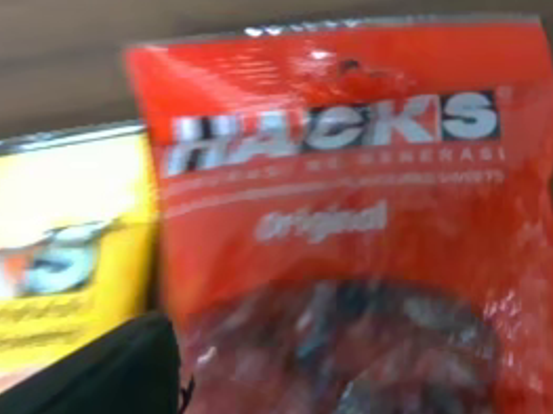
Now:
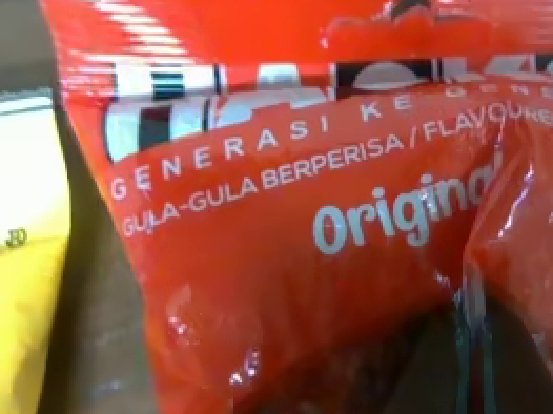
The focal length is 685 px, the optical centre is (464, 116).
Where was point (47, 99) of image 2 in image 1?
[132, 128]
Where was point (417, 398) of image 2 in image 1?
on the gripper
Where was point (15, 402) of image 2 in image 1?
hidden
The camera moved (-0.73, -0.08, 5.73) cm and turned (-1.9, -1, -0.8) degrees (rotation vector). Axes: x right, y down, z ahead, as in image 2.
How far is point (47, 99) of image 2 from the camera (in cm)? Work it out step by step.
In image 1: (132, 128)
Lens distortion: small
With the camera's turn undone = (132, 128) rotated by (1.9, 1, 0.8) degrees = (147, 101)
Disparity in x = 147 − 47 = 100 px
Pixels from centre = 147 − 464 = -317 px
Depth = (focal length × move right − pixels from centre × move ahead) / disparity = (685 × (-0.73) − (-317) × 5.73) / 100 = (-500.05 − (-1816.41)) / 100 = 1316.36 / 100 = 13.2 cm
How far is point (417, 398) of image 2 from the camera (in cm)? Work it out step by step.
In image 1: it moves with the camera, so can't triangulate
Depth ≈ 7.2 cm
